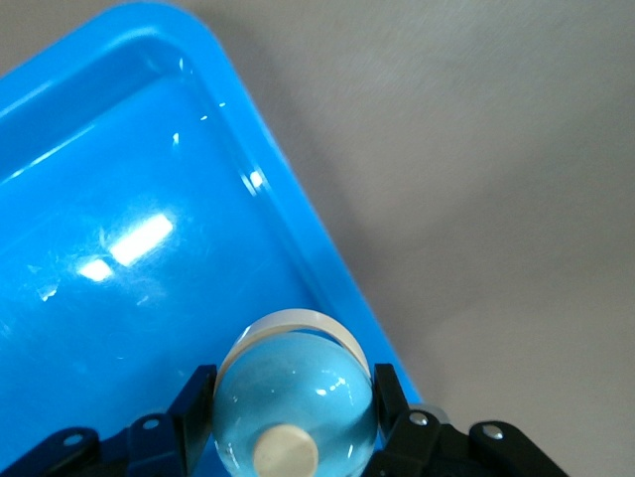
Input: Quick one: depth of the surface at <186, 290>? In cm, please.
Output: The distance from the camera to the surface at <186, 290> is 21.0cm.
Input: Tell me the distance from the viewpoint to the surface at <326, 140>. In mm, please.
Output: In camera coordinates, the surface at <326, 140> has a depth of 200mm.
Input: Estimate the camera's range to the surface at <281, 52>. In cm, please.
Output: The camera sees the surface at <281, 52> at a depth of 19.2cm.
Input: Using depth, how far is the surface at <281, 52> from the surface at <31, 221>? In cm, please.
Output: A straight line from the surface at <281, 52> to the surface at <31, 221> would be 16.0cm long.
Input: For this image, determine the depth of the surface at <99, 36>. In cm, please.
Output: The camera is separated from the surface at <99, 36> by 16.1cm.
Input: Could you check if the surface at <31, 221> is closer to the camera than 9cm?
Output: No.
